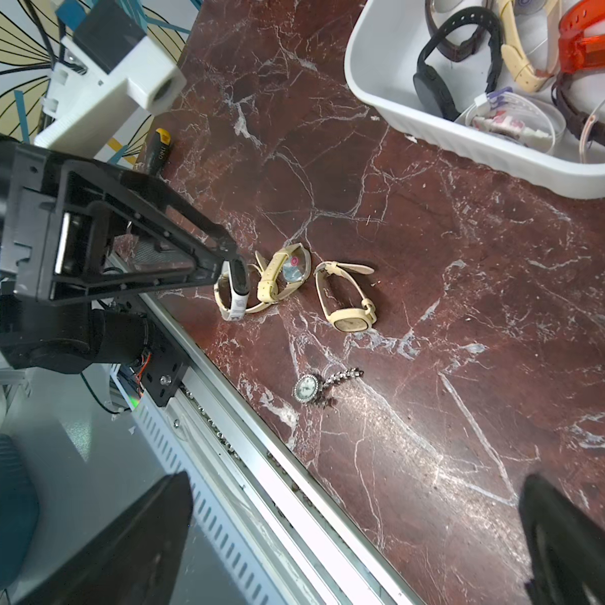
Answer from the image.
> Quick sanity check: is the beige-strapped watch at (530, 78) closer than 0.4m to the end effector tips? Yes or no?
Yes
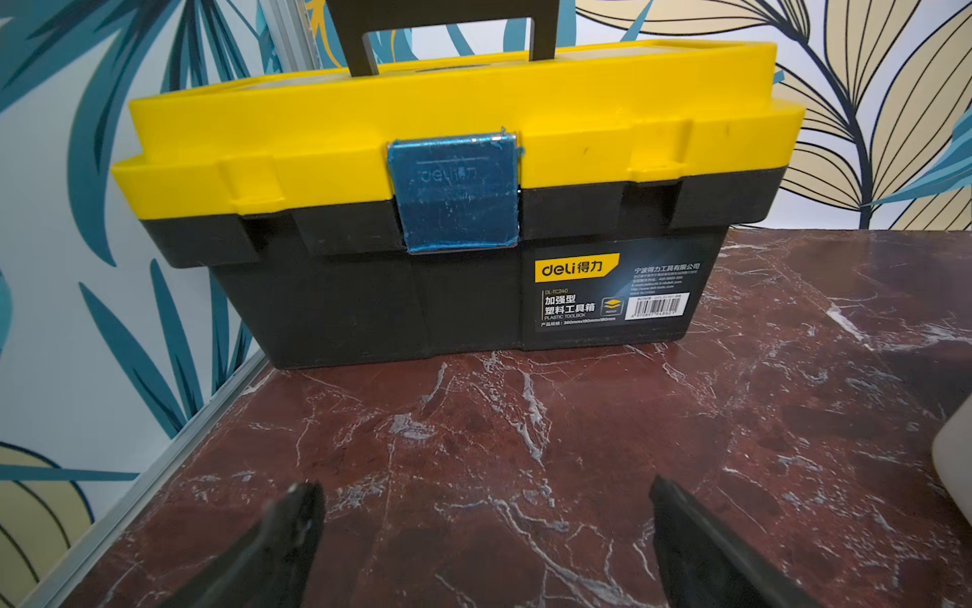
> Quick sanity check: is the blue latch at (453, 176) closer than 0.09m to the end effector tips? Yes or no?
No
